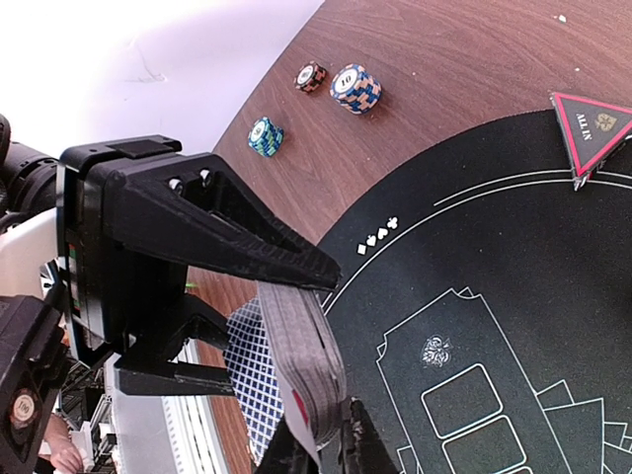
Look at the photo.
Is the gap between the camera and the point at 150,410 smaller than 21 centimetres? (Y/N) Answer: N
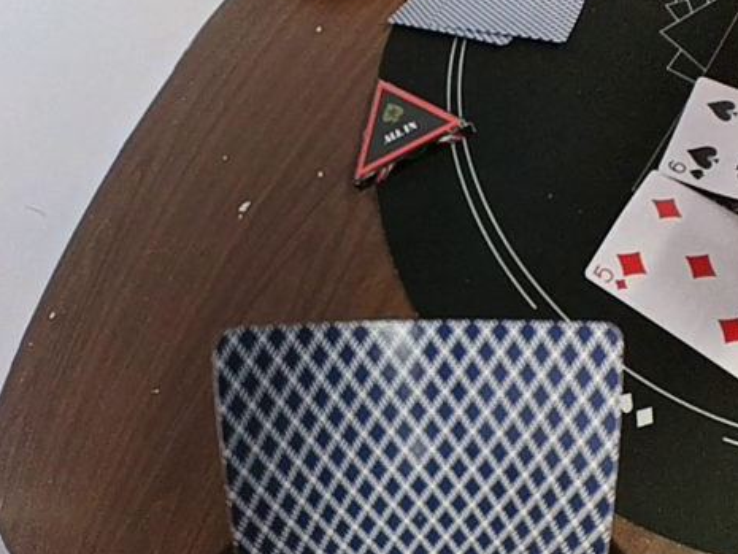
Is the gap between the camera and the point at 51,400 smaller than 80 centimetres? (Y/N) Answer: Y
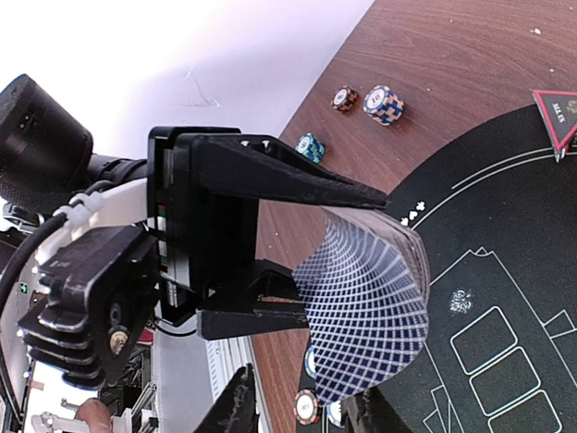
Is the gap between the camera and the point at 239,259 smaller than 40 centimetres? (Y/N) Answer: Y
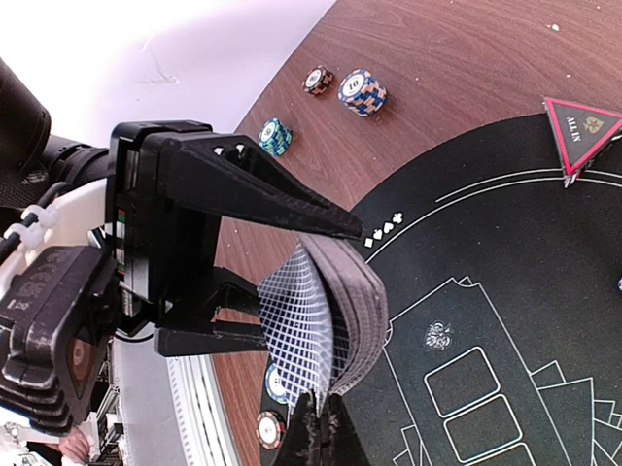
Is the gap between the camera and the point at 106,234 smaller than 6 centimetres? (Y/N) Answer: N
